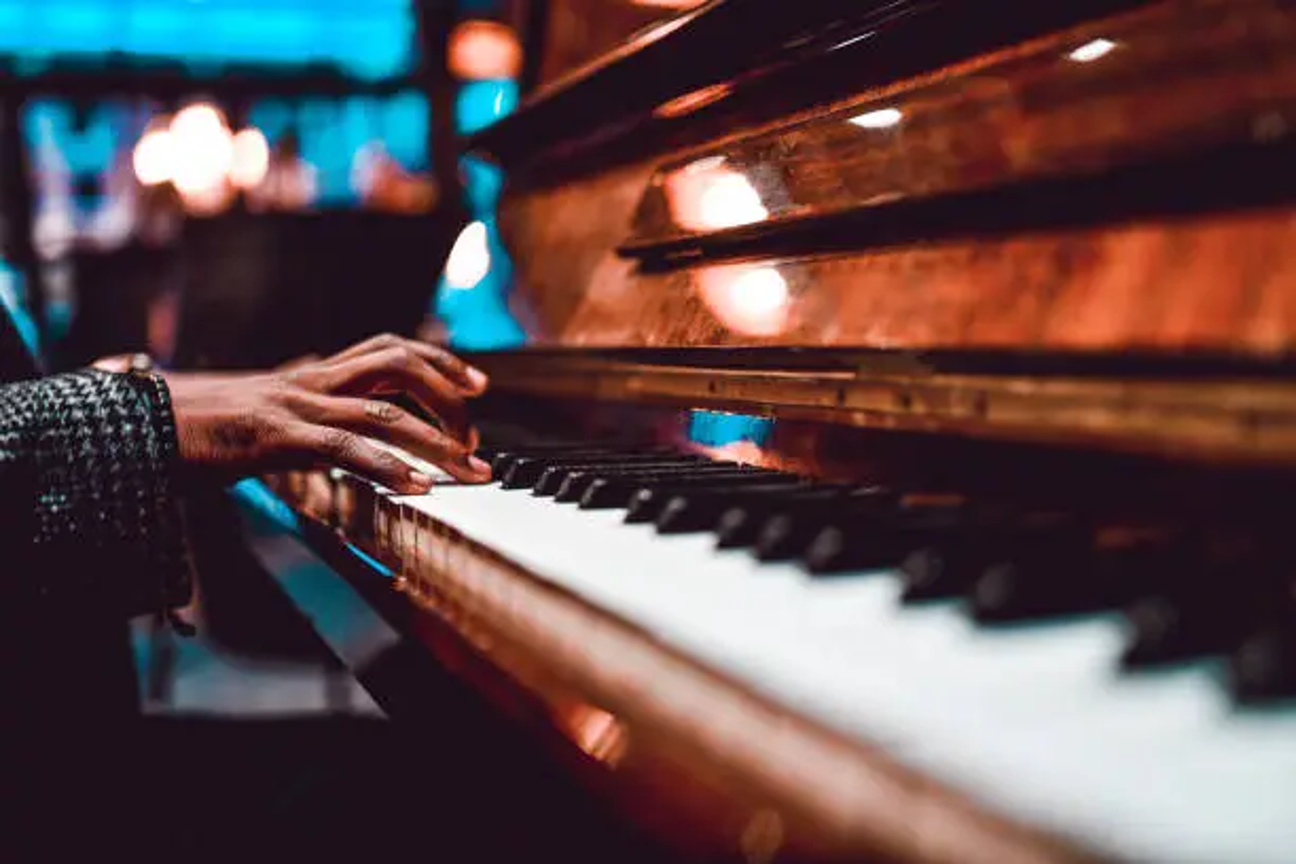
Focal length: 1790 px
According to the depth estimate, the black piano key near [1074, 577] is 0.57 m from the camera.
